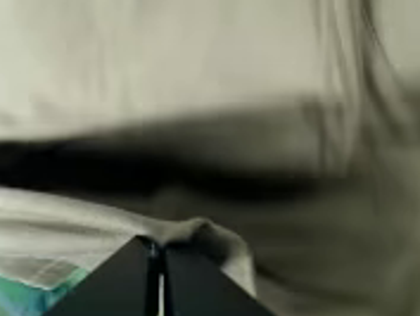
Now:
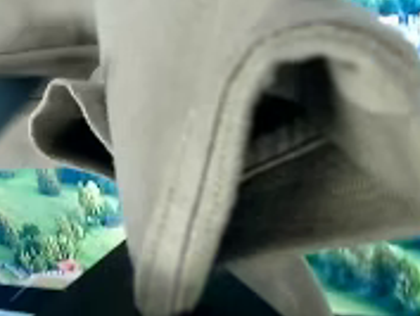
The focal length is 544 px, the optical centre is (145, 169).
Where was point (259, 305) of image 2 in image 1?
on the gripper
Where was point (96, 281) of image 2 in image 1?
on the gripper
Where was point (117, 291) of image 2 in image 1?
on the gripper
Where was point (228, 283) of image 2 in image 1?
on the gripper
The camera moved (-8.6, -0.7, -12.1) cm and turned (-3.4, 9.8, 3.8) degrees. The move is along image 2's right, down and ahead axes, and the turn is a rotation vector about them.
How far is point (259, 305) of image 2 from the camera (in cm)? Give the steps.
In image 1: it moves with the camera, so can't triangulate
Depth ≈ 11.2 cm
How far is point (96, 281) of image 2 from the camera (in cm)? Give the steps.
In image 1: it moves with the camera, so can't triangulate
Depth ≈ 12.2 cm
